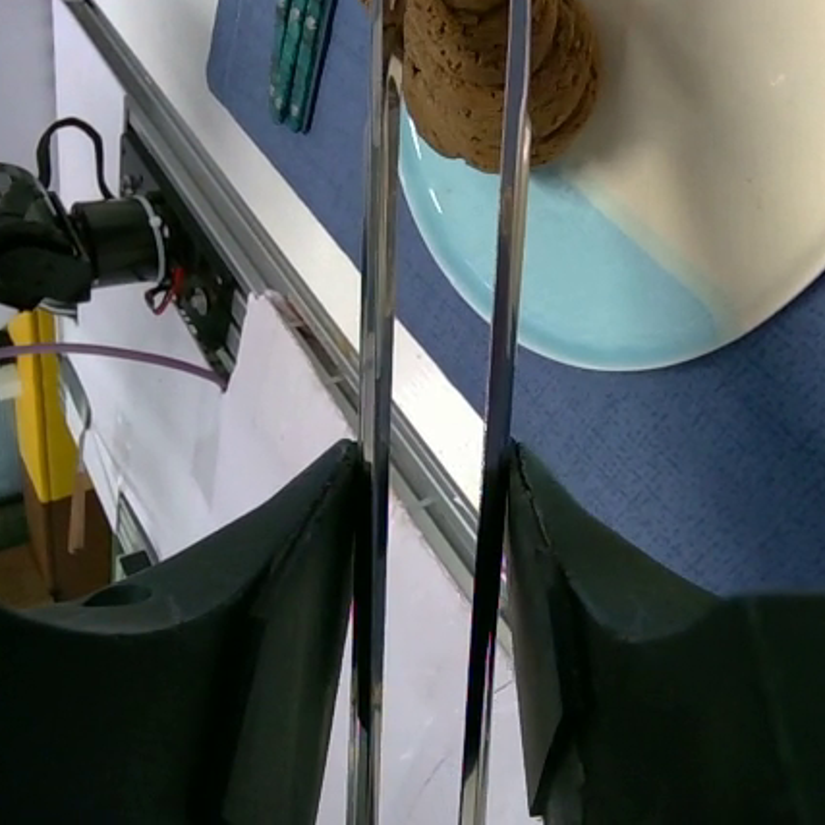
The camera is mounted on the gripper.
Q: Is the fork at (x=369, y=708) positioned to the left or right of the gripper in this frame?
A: Hmm, left.
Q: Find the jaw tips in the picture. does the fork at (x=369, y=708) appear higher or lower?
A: The fork at (x=369, y=708) is lower in the picture.
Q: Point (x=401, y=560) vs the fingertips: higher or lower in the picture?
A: Point (x=401, y=560) is lower in the picture.
